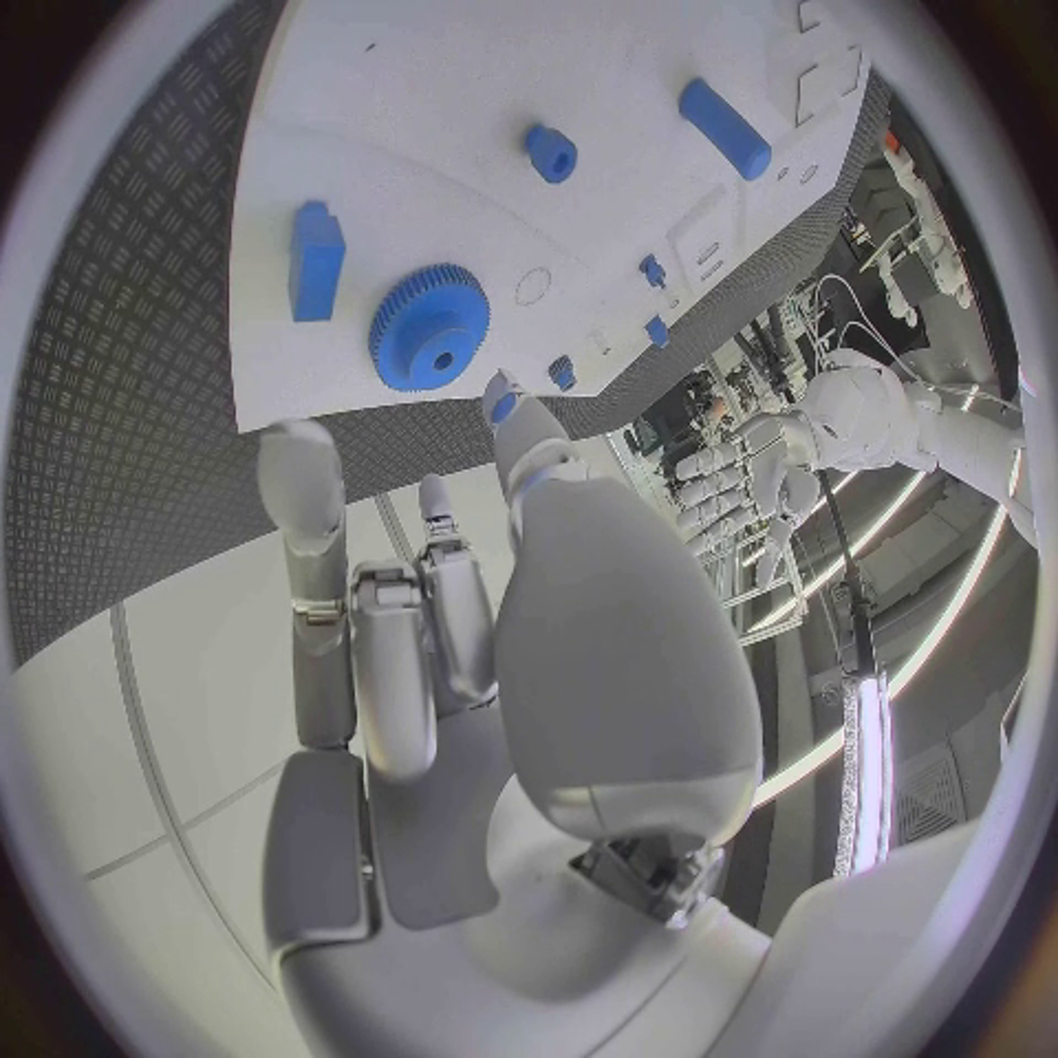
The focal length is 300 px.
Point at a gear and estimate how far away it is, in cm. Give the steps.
Location: (428, 329)
Edges: (381, 376), (475, 282)
Apparent size = √((475 - 381)² + (376 - 282)²) = 133 px
Actual size ≈ 5.4 cm
Depth = focal length × actual size / apparent size = 300 × 5.4 / 133 = 12.2 cm
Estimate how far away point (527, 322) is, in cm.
17.8
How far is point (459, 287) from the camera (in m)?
0.111
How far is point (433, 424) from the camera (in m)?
0.236
